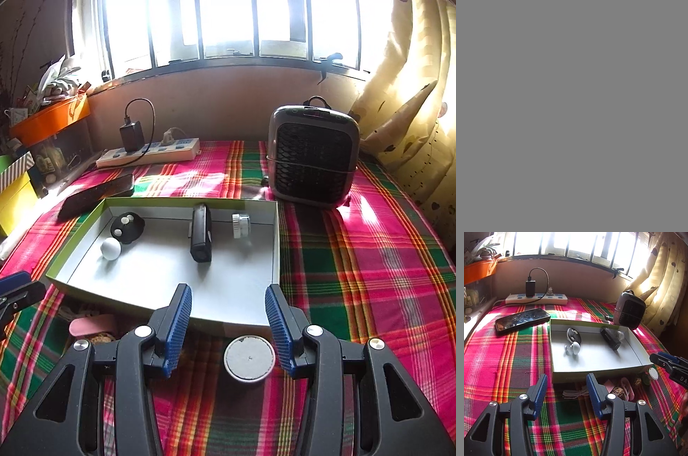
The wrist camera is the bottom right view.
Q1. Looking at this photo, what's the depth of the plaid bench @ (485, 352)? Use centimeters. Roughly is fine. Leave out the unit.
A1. 17

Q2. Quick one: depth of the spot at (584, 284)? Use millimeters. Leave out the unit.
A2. 532

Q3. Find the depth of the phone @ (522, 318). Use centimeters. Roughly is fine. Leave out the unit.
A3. 27

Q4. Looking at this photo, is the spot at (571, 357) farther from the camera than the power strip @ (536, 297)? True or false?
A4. False.

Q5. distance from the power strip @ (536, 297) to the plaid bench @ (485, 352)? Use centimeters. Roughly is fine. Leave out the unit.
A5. 29

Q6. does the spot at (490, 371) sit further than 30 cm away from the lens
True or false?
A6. False.

